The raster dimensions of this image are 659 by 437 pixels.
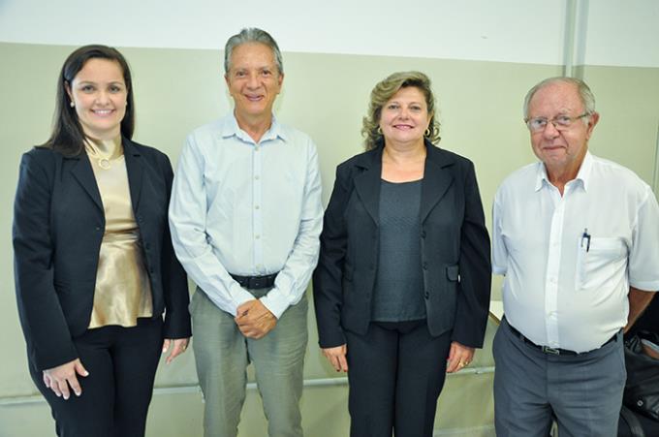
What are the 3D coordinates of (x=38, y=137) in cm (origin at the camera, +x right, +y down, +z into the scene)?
(-130, -36, 226)

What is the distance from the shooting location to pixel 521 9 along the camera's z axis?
2.54 metres

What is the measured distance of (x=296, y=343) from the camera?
6.18 feet

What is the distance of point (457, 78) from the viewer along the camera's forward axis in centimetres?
254

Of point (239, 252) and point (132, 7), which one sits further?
point (132, 7)

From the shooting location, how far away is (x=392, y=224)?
173cm

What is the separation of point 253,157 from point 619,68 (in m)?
2.04

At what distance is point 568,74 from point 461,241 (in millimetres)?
1368

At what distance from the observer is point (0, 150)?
2238 mm

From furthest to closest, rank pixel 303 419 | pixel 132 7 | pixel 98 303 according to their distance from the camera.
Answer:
pixel 303 419 → pixel 132 7 → pixel 98 303

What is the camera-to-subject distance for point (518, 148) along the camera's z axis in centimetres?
266

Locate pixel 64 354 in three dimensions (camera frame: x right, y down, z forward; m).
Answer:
(-0.78, 0.40, 1.50)

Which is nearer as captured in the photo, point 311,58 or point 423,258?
point 423,258

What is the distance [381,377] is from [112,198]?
1091 mm

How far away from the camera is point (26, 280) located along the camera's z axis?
4.83 feet

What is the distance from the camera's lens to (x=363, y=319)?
5.76 feet

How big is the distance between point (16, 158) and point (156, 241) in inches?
42.2

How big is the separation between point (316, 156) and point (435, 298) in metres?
0.69

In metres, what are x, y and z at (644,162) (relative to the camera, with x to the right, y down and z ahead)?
(1.70, -0.30, 2.72)

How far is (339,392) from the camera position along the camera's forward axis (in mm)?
2660

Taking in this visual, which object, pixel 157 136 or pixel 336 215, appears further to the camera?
pixel 157 136

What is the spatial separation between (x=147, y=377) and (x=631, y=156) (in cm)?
260

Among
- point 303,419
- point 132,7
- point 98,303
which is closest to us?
point 98,303
